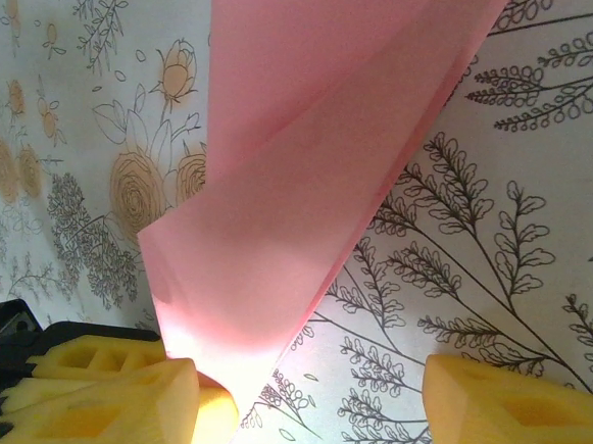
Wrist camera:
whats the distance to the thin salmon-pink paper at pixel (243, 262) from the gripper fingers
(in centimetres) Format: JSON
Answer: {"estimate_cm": 3.5}
